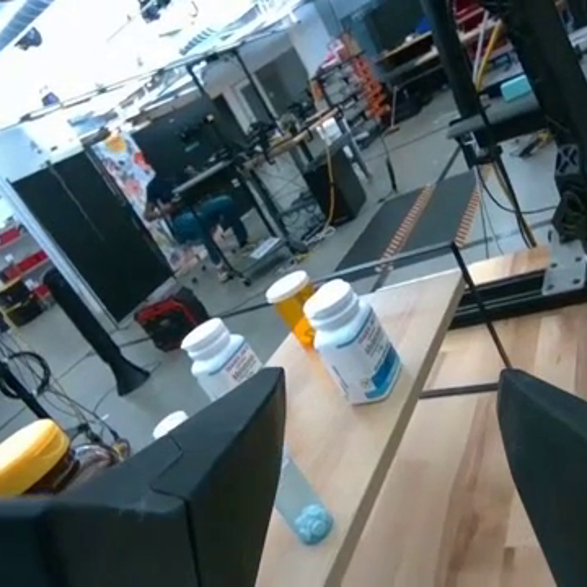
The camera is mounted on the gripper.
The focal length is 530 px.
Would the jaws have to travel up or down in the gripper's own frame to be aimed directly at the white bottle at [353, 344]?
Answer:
Move the gripper down.
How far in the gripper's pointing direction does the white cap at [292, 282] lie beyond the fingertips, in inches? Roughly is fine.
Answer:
15 in from the fingertips.
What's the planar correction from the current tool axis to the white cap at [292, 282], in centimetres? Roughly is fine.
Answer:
The sideways and vertical offset from the gripper's axis to the white cap at [292, 282] is 6 cm to the left and 10 cm down.
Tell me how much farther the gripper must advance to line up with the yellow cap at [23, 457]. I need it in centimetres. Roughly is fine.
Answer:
11 cm forward.
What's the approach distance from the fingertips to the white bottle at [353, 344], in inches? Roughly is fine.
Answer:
Roughly 9 in ahead of the tips.
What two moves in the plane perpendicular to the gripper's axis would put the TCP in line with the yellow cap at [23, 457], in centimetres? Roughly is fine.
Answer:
Shift 16 cm to the left and 10 cm down.
